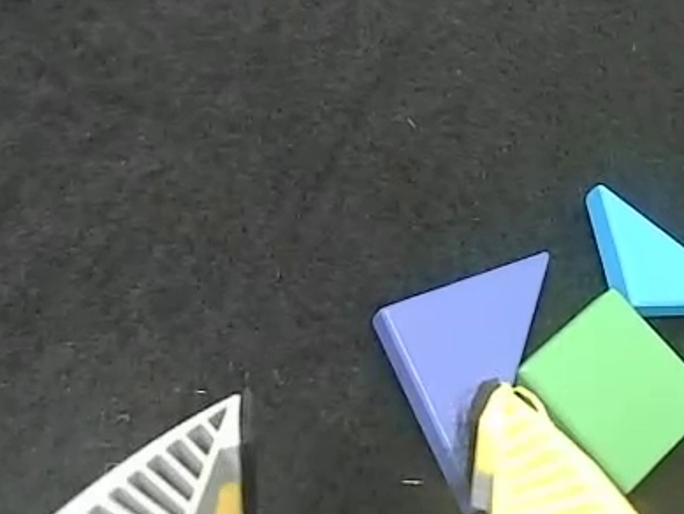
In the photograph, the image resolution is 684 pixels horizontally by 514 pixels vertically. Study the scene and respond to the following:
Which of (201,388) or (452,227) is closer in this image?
(201,388)

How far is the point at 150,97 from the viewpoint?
200 millimetres

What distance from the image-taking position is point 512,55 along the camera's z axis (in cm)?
23.2

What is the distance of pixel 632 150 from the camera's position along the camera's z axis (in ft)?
0.74

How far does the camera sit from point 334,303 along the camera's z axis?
0.19m

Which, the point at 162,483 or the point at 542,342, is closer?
the point at 162,483

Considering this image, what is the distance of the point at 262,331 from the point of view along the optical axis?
0.594 ft

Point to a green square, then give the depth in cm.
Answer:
(618, 388), 18.4 cm

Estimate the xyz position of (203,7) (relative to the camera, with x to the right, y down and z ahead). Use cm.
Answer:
(-3.7, -6.6, 21.5)

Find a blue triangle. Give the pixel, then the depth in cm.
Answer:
(653,270), 20.1 cm

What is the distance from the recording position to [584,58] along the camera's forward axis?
23.7 cm

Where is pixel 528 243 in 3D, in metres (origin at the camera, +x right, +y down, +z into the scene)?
(0.047, -0.003, 0.207)

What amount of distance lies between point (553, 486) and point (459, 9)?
0.16 m

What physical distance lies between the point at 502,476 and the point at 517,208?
108mm

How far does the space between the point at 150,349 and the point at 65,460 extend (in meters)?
0.03

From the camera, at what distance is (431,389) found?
0.17 m

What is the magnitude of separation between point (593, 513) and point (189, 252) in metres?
0.11

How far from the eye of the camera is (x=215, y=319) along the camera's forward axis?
180 mm

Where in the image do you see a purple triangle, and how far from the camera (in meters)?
(466, 342), 0.180 meters
